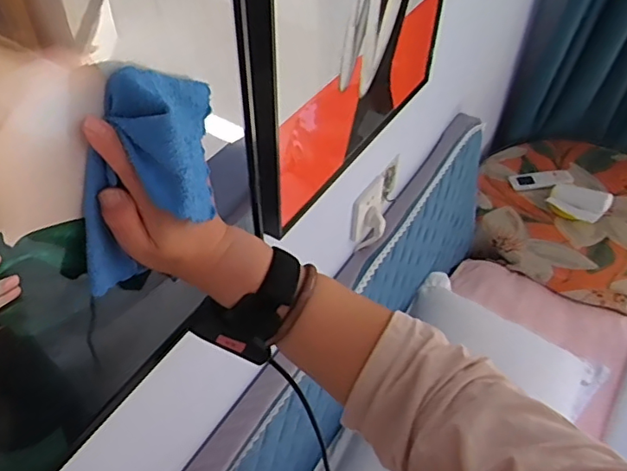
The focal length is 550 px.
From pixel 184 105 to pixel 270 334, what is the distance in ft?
0.612

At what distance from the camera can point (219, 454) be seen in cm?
71.6

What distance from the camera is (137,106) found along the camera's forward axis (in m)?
0.319

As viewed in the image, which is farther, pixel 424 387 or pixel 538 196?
pixel 538 196

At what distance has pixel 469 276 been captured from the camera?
1.364 metres

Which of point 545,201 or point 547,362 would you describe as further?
point 545,201

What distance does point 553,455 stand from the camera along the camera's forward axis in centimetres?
32.9

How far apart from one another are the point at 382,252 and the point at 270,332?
0.554 m

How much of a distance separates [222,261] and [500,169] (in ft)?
4.576

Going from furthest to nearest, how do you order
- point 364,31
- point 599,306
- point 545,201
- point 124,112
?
point 545,201 > point 599,306 > point 364,31 > point 124,112

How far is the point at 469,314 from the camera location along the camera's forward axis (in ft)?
3.934

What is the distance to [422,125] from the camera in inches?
45.71

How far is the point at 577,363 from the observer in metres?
1.156

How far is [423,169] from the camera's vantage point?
1134 millimetres

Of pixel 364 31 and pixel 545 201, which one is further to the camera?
pixel 545 201

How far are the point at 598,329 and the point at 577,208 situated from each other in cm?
31.4

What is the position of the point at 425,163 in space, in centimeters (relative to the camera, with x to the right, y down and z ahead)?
(22.9, -14.8, 113.9)

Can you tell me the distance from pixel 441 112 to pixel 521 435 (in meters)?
0.939

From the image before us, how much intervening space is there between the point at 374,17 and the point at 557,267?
0.940 meters

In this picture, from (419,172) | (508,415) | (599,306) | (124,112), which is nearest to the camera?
(124,112)

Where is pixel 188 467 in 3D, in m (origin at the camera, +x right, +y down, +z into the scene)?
(-0.165, 0.304, 0.712)

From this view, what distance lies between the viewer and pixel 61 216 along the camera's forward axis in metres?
0.332

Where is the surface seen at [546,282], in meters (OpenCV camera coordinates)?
(0.545, 0.111, 1.326)
